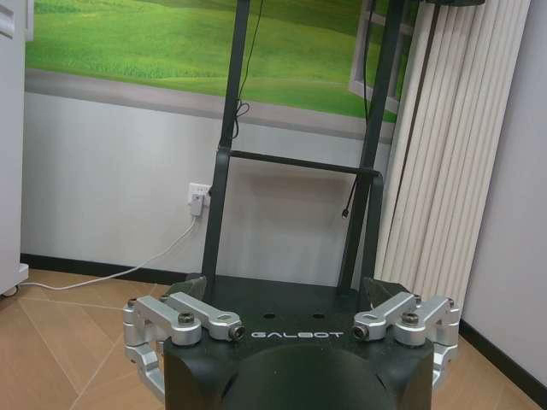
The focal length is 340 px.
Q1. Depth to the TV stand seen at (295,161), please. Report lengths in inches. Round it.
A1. Its depth is about 40 in.

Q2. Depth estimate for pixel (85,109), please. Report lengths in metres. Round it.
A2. That's 1.25 m.

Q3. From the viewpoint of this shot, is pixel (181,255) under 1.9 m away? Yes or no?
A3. yes

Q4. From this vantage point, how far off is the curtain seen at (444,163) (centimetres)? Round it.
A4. 119 cm or so.

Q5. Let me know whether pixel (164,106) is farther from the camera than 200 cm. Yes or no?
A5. no

